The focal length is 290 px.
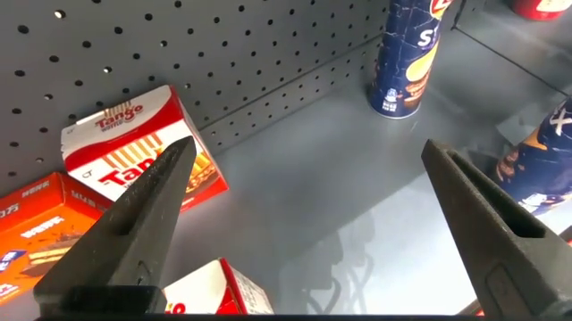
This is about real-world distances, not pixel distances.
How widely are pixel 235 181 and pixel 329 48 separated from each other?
0.195 meters

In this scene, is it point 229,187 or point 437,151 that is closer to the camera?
point 437,151

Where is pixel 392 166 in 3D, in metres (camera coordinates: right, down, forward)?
(0.125, 0.001, 0.344)

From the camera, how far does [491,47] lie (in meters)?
0.432

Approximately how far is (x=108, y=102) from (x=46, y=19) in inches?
3.01

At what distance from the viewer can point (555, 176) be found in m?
0.244

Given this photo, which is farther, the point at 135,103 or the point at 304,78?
the point at 304,78

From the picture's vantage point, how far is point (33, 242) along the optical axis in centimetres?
26.8

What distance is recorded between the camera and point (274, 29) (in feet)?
0.963

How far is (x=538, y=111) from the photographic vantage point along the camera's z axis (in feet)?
1.201

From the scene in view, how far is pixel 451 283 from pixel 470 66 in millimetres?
305

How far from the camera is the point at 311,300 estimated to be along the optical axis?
28.0cm

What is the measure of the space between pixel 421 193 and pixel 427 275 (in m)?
0.087

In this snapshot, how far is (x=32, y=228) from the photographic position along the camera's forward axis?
0.258m

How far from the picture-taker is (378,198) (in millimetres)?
326

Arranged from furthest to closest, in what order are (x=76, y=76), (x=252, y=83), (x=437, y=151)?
1. (x=252, y=83)
2. (x=76, y=76)
3. (x=437, y=151)

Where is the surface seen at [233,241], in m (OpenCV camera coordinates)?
(-0.056, 0.082, 0.317)

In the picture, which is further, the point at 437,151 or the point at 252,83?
the point at 252,83

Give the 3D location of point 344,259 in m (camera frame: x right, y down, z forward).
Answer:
(0.059, 0.094, 0.296)

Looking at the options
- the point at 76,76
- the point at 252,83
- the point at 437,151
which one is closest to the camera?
the point at 437,151

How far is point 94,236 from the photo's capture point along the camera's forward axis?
74mm

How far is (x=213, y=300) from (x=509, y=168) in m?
0.293
